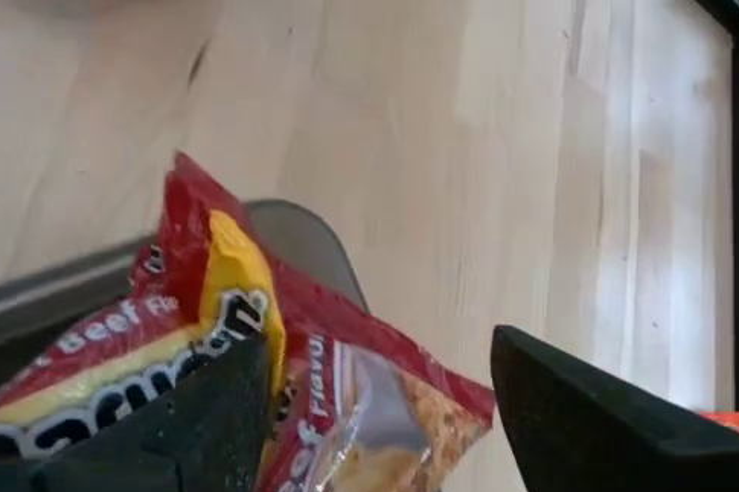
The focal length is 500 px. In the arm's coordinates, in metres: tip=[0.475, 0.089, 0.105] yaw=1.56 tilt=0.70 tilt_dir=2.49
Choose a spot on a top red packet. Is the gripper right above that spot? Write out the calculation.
Top red packet: at (305, 398)
Going straight down, the gripper lands at: (345, 360)
Gap right in the picture ≈ -0.013 m
Gap up in the picture ≈ -0.008 m
Picture right, in the arm's axes = (cos(yaw), sin(yaw)) = (cos(1.56), sin(1.56)) = (0.011, 1.000)
Picture up, in the arm's axes = (-sin(yaw), cos(yaw)) = (-1.000, 0.011)
Move = gap right × picture right + gap up × picture up = -0.013 × (0.011, 1.000) + (-0.008) × (-1.000, 0.011) = (0.008, -0.013) m
Goal = tip + move = (0.475, 0.089) + (0.008, -0.013) = (0.483, 0.076) m
Length of the move = √(0.008² + (-0.013)²) = 0.015 m
Lined up (within 0.02 m)? 0.015 < 0.02, so yes
